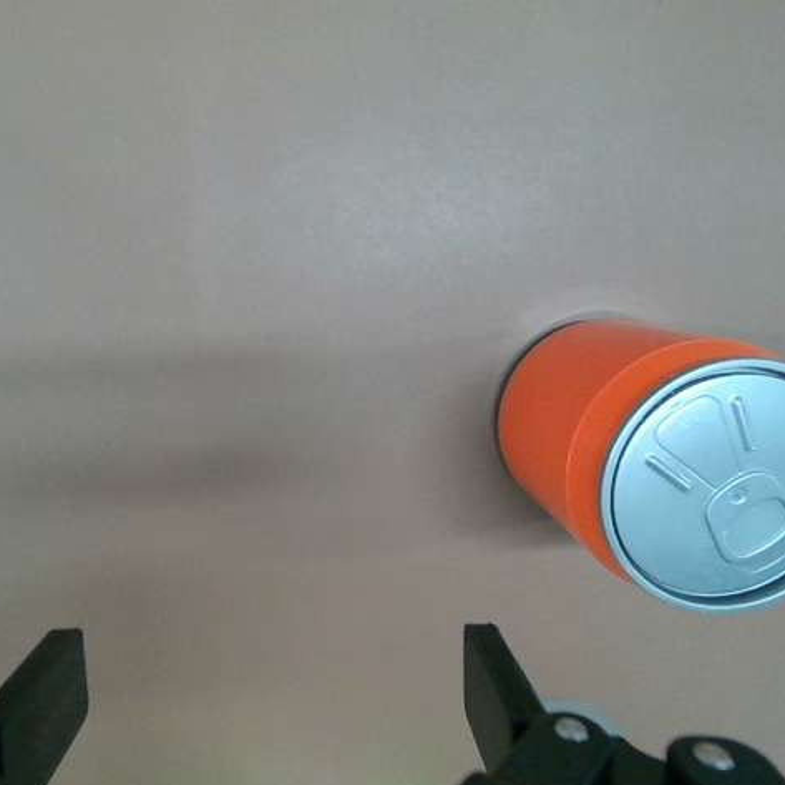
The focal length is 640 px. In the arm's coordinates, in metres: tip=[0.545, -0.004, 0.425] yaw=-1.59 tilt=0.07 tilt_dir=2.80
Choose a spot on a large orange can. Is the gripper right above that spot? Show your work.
Large orange can: pixel (684, 452)
Where the gripper would land: (312, 379)
Error right in the image ≈ 0.231 m
Error up in the image ≈ -0.018 m
Image right, in the arm's axes = (cos(yaw), sin(yaw)) = (cos(-1.59), sin(-1.59)) = (-0.019, -1.000)
Image up, in the arm's axes = (-sin(yaw), cos(yaw)) = (1.000, -0.019)
Move = error right · image right + error up · image up = 0.231 · (-0.019, -1.000) + (-0.018) · (1.000, -0.019) = (-0.022, -0.231) m
Target = tip + move = (0.545, -0.004) + (-0.022, -0.231) = (0.523, -0.235) m
Distance to move = √((-0.022)² + (-0.231)²) = 0.232 m
Lined up (within 0.02 m)? 0.232 ≥ 0.02, so no
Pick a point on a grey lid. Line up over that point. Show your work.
Grey lid: pixel (724, 472)
Where the gripper would land: (312, 379)
Error right in the image ≈ 0.258 m
Error up in the image ≈ -0.030 m
Image right, in the arm's axes = (cos(yaw), sin(yaw)) = (cos(-1.59), sin(-1.59)) = (-0.019, -1.000)
Image up, in the arm's axes = (-sin(yaw), cos(yaw)) = (1.000, -0.019)
Move = error right · image right + error up · image up = 0.258 · (-0.019, -1.000) + (-0.030) · (1.000, -0.019) = (-0.035, -0.257) m
Target = tip + move = (0.545, -0.004) + (-0.035, -0.257) = (0.510, -0.261) m
Distance to move = √((-0.035)² + (-0.257)²) = 0.259 m
Already lined up (within 0.02 m)? 0.259 ≥ 0.02, so no
